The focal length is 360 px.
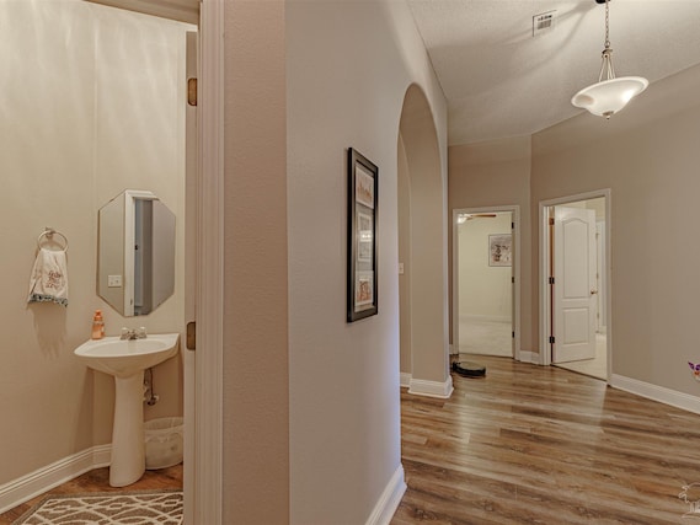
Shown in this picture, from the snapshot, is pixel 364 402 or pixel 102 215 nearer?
pixel 364 402

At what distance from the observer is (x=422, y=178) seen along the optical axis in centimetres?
344

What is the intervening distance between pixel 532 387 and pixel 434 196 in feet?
7.48

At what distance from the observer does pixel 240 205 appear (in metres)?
1.04

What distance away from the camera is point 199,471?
40.3 inches

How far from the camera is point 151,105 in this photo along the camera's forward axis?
249 centimetres

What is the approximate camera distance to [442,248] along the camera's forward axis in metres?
3.43

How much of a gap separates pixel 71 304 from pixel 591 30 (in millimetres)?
4112

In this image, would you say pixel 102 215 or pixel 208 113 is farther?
pixel 102 215

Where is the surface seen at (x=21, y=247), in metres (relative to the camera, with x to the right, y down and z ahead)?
(-1.86, -0.08, 2.05)

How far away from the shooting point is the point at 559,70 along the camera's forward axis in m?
3.24

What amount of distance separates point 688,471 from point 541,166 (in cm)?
354

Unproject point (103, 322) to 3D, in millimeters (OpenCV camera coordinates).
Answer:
(-1614, 397, 2368)

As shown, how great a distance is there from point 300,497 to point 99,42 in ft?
9.55

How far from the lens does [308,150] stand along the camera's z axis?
1.12 meters

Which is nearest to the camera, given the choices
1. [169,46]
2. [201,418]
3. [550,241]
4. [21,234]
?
[201,418]

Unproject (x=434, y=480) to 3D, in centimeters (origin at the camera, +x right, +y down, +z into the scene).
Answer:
(51, 130, 212)

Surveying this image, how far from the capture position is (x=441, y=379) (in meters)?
3.46

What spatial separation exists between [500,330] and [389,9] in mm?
6534

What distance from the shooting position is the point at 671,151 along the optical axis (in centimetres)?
329

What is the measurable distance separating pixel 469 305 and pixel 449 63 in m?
6.65

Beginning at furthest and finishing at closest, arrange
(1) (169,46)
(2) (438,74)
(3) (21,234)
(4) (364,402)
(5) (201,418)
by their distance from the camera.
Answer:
1. (2) (438,74)
2. (1) (169,46)
3. (3) (21,234)
4. (4) (364,402)
5. (5) (201,418)

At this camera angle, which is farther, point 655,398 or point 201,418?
point 655,398
